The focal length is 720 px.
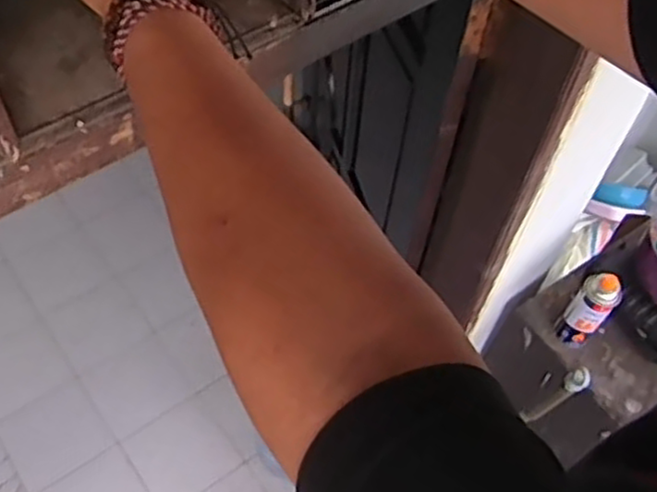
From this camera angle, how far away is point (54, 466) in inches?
89.23

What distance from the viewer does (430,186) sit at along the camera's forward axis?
46.69 inches

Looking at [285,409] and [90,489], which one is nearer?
[285,409]

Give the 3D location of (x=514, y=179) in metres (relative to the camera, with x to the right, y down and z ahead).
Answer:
(0.287, -0.103, 1.100)

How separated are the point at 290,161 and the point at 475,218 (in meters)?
0.915

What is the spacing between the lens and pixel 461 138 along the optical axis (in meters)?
1.093

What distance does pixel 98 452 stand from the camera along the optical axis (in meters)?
2.310

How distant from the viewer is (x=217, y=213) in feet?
0.869

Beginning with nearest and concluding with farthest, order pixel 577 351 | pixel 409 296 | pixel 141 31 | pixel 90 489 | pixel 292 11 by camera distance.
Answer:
pixel 409 296, pixel 141 31, pixel 292 11, pixel 577 351, pixel 90 489

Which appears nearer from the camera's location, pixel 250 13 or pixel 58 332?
pixel 250 13

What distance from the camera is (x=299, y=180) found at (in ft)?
0.910

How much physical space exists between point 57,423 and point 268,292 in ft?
7.765

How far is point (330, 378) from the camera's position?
0.232 meters

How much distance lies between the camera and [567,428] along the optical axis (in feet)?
5.157

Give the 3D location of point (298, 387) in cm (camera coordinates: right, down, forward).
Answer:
(-1.0, 4.6, 23.2)

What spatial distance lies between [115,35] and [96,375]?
2268 mm

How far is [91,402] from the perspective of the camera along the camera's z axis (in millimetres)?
2415

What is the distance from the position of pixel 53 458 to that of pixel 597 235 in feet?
6.700

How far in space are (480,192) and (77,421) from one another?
1775 mm

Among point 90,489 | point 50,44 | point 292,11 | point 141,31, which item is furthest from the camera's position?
point 90,489

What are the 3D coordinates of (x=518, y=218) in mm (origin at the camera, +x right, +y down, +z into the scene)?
(297, -43, 1115)

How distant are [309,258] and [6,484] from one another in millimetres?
2283

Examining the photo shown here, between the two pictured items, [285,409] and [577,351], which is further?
[577,351]
